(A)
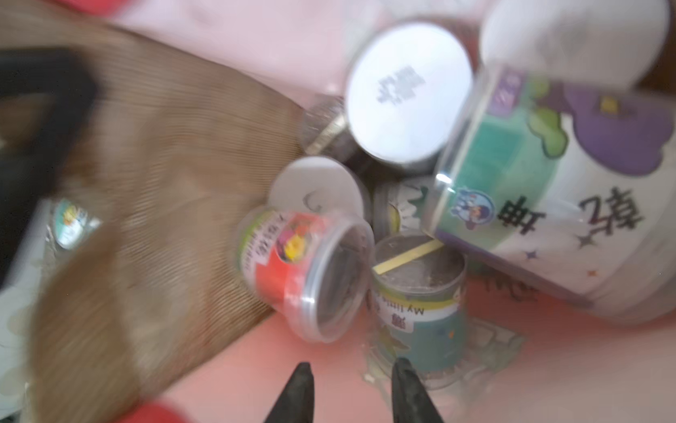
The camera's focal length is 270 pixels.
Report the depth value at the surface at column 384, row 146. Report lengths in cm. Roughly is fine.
18
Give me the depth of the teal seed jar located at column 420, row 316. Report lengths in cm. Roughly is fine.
13
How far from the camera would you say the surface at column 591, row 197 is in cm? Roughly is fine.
9
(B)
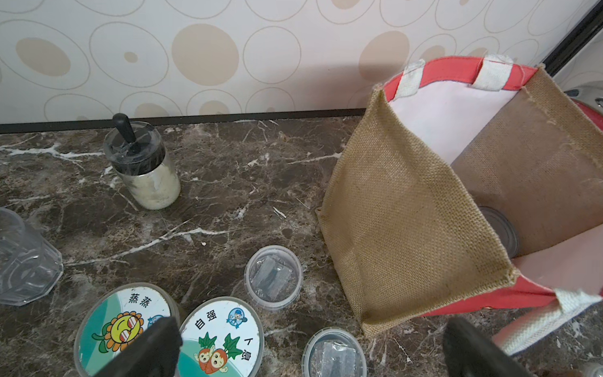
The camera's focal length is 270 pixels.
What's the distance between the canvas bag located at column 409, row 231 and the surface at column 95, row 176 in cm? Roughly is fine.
45
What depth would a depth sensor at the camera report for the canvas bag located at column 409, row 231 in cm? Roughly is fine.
25
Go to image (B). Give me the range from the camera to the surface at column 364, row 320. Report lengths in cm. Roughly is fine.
37
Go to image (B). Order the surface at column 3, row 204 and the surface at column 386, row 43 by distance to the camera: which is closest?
surface at column 3, row 204
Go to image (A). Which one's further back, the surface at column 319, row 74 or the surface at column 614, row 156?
surface at column 319, row 74
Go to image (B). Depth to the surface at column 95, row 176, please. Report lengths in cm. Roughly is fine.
42
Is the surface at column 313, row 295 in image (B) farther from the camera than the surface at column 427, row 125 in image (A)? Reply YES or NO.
YES
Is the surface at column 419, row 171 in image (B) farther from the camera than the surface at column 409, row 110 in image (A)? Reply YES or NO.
YES
